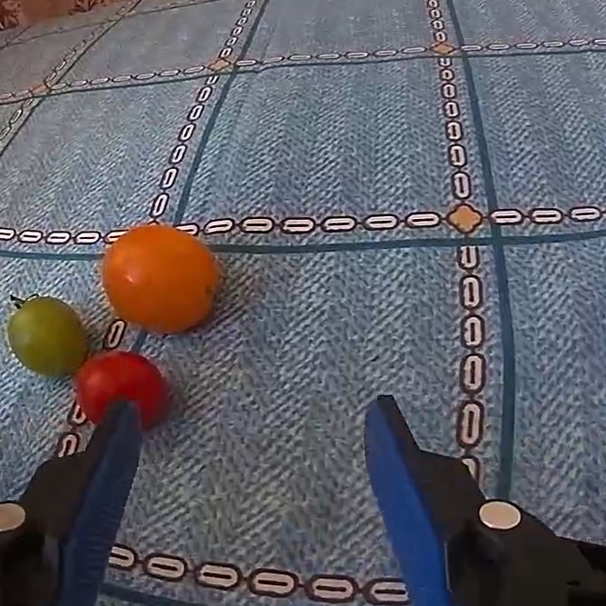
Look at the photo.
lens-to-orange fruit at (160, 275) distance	179 mm
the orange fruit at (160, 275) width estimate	40 mm
